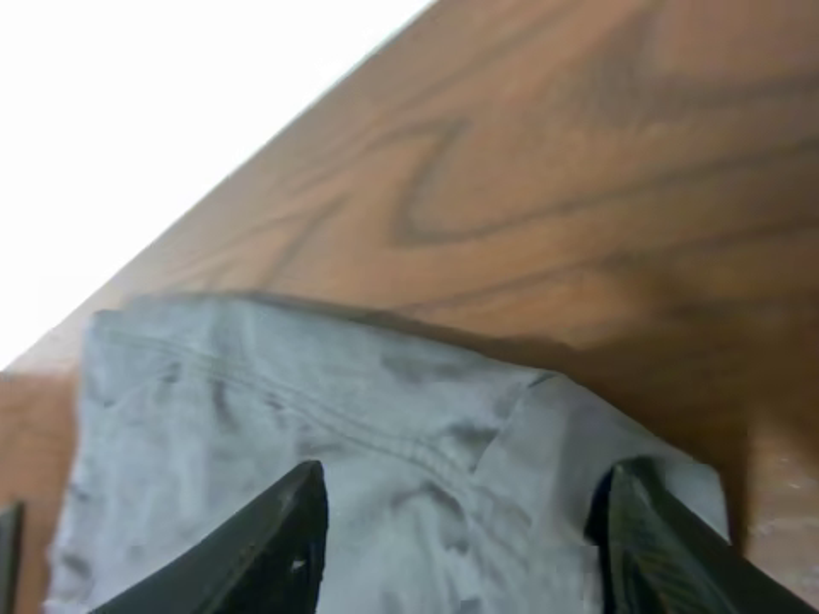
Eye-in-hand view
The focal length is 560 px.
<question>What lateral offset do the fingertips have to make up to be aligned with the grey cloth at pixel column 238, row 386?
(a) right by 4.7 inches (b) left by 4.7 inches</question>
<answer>b</answer>
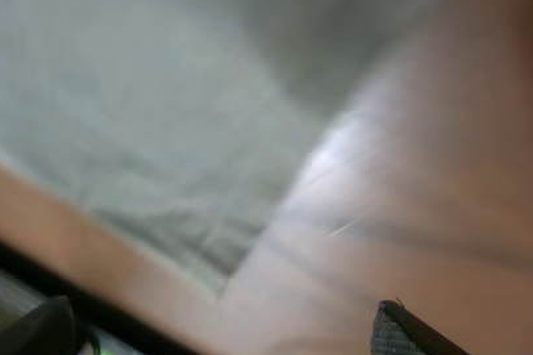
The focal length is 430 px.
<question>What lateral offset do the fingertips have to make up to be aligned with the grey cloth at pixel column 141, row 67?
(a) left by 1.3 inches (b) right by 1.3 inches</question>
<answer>a</answer>
